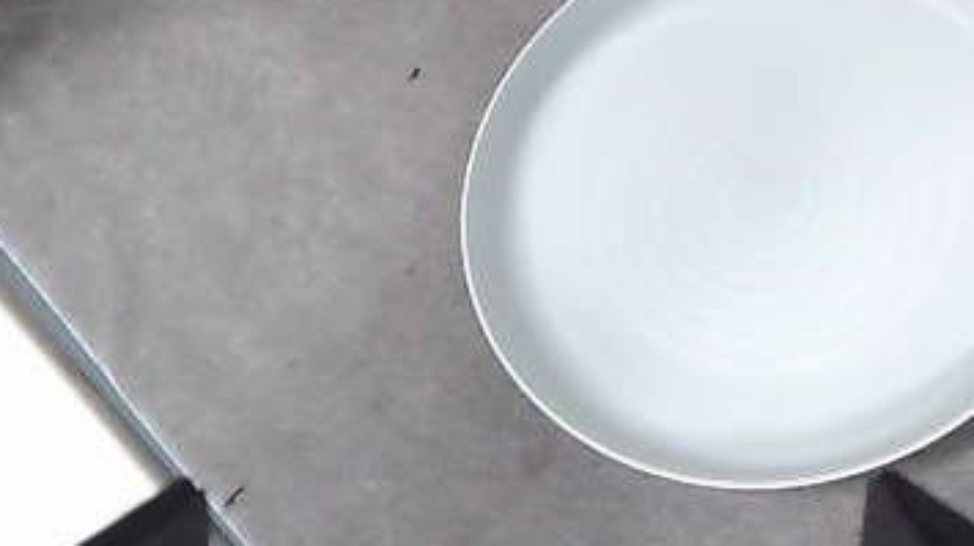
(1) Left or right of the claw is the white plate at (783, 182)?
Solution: right
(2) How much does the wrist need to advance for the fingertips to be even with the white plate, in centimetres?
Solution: 24.8
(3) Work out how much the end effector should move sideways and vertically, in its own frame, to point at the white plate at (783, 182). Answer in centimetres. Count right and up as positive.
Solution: 7.5, -5.3
